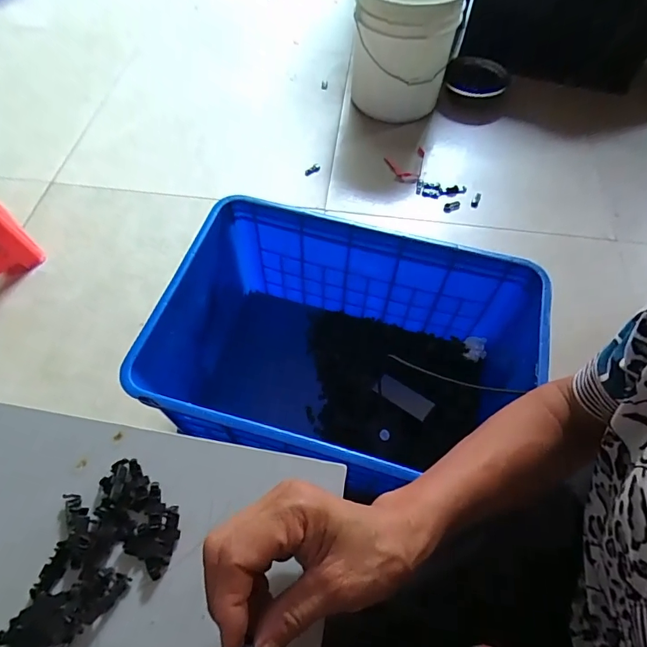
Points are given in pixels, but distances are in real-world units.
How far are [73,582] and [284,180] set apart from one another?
4.317ft

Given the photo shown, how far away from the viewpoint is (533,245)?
3.957ft

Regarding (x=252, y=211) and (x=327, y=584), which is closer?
(x=327, y=584)

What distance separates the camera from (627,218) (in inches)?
46.95

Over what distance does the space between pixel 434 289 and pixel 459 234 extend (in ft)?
1.527

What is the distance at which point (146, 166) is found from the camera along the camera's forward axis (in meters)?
1.422

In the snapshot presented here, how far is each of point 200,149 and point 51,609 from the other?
137.0 cm

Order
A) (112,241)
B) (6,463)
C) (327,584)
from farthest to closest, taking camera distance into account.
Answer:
(112,241), (6,463), (327,584)

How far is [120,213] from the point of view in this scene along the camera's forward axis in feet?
4.009

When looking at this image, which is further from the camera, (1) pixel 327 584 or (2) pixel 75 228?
(2) pixel 75 228

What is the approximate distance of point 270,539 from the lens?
212 millimetres

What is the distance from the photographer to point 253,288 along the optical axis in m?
1.023

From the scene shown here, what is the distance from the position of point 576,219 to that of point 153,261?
1.162 meters

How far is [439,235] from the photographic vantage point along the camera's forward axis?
1.255 meters

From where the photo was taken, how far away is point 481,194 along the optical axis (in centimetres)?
123.0

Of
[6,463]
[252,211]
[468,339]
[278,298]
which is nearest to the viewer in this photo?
[6,463]

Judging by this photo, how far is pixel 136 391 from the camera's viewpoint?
24.12 inches

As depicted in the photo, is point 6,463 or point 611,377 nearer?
point 611,377

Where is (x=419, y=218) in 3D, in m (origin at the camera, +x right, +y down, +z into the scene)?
(0.273, -0.299, 1.224)

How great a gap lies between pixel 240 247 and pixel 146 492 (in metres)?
0.676

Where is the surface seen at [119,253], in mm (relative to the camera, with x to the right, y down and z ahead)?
(-539, -186, 1139)

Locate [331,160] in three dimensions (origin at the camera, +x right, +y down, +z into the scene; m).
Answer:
(0.027, -0.548, 1.446)

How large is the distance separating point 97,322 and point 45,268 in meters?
0.251
